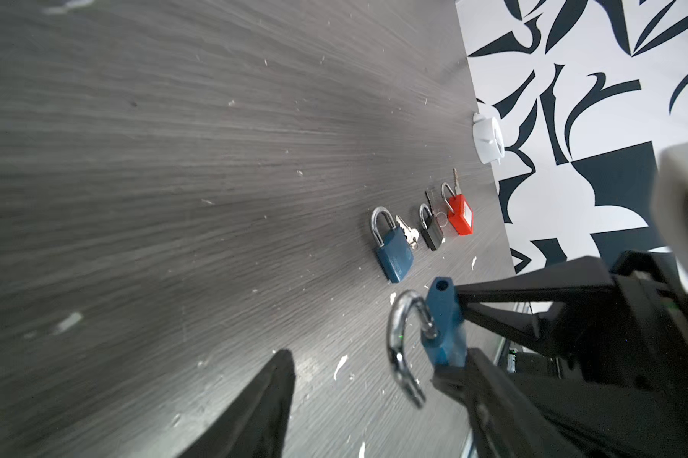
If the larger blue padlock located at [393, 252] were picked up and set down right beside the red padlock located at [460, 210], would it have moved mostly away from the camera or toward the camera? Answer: Away from the camera.
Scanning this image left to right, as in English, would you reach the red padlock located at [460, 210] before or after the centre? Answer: After.
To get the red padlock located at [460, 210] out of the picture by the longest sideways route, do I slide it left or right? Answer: Left.
